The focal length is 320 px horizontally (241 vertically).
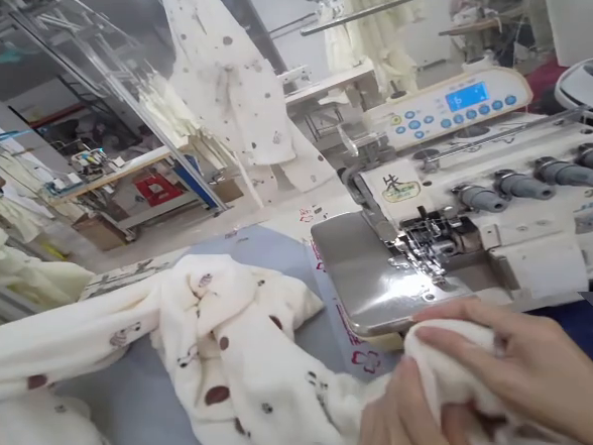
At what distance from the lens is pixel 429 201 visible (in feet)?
0.984

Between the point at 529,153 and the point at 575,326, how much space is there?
240mm

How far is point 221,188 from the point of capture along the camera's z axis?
2.584 m

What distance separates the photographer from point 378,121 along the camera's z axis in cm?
33.3

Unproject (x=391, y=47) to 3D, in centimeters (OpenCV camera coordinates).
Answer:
(41.5, -101.8, 132.6)

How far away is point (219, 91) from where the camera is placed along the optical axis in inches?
35.97

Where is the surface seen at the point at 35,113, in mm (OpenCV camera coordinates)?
(-6362, -3486, 6684)

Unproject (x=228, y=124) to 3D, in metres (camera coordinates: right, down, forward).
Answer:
(-0.240, -0.458, 1.053)

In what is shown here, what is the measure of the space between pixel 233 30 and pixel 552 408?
43.33 inches

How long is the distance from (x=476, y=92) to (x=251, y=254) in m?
0.529

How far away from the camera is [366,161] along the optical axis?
0.915 ft

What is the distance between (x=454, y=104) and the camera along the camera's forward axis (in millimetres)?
325

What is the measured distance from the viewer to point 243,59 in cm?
86.2

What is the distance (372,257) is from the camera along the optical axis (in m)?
0.393

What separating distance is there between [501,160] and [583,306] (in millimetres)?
230

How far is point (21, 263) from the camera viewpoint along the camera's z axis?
70.5 cm

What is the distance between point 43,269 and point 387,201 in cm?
88.5
